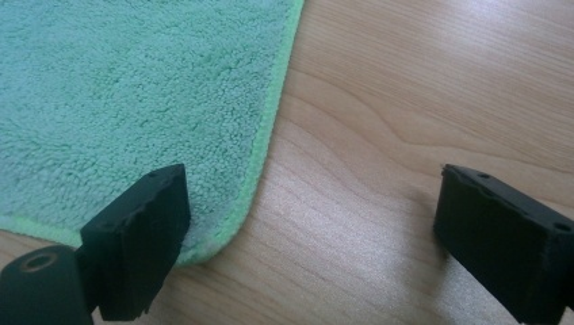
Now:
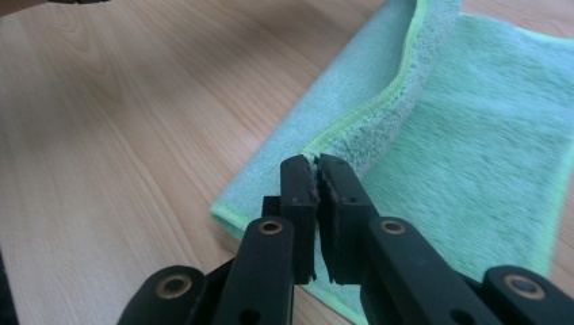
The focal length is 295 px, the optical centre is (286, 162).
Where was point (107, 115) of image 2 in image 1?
out of view
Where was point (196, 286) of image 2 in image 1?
on the gripper
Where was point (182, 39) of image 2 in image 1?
out of view
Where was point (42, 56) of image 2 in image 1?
out of view
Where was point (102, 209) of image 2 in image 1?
out of view
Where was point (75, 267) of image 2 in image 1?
out of view
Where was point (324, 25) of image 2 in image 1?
out of view
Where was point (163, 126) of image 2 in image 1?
out of view
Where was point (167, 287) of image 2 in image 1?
on the gripper
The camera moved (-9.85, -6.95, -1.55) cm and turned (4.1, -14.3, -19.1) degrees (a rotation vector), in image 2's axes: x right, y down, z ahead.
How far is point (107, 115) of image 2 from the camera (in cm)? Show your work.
Same point in image 1: out of view, so can't triangulate
Estimated depth ≈ 21.2 cm
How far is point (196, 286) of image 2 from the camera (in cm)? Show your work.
Same point in image 1: it moves with the camera, so can't triangulate
Estimated depth ≈ 5.5 cm
